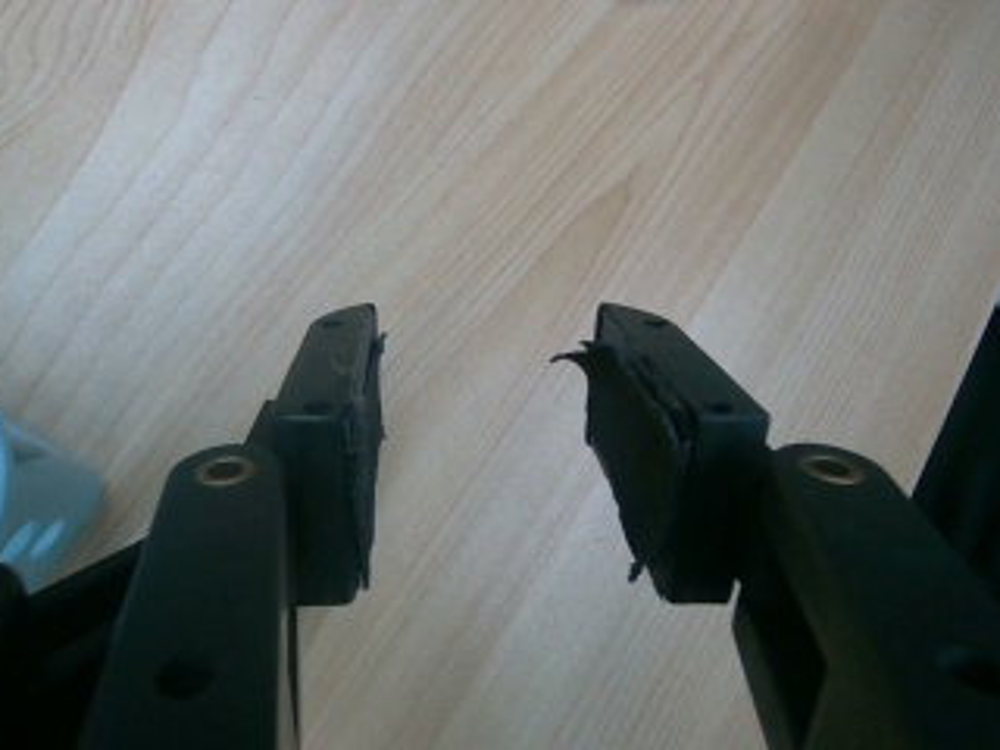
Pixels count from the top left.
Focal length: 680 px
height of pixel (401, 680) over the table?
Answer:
0.0 cm
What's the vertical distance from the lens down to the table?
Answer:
17.6 cm
